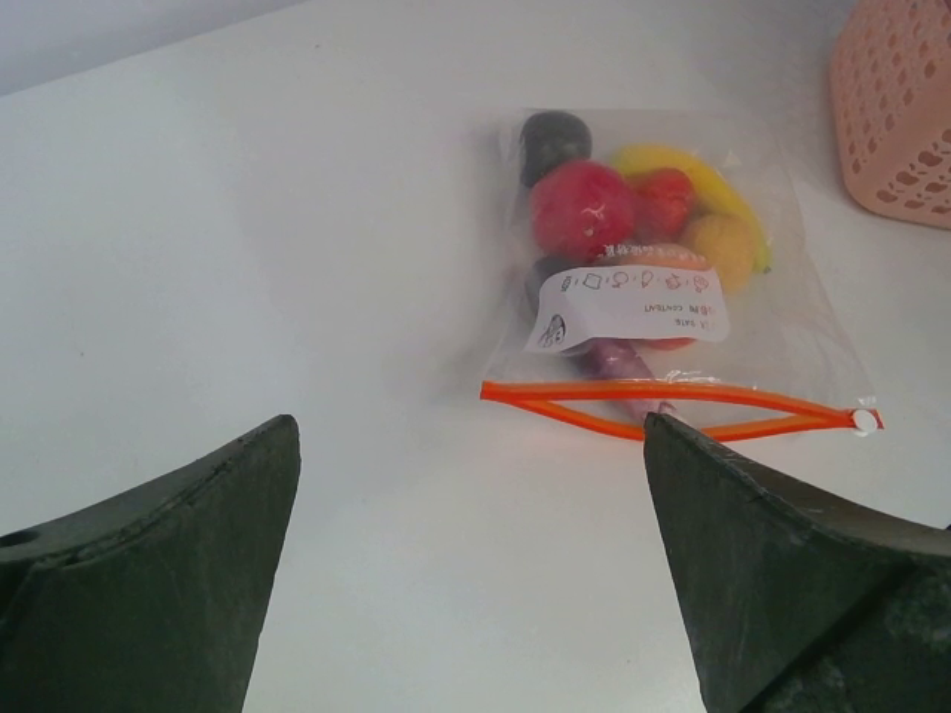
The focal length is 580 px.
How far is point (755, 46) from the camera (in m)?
0.590
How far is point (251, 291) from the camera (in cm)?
42.5
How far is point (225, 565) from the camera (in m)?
0.104
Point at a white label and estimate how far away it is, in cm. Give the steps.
Pixel: (626, 300)
Endpoints: (539, 312), (722, 299)
Span in pixels = √((722 − 539)² + (312 − 299)²) = 183 px
Real span ≈ 11.6 cm
Depth = focal length × real span / span in pixels = 580 × 11.6 / 183 = 36.8 cm
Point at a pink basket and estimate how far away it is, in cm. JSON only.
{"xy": [889, 73], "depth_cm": 45.4}
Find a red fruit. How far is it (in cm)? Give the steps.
Pixel: (583, 204)
Endpoints: (535, 240), (625, 182)
Span in pixels = √((625 − 535)² + (240 − 182)²) = 107 px
Real span ≈ 7.5 cm
Depth = focal length × real span / span in pixels = 580 × 7.5 / 107 = 40.7 cm
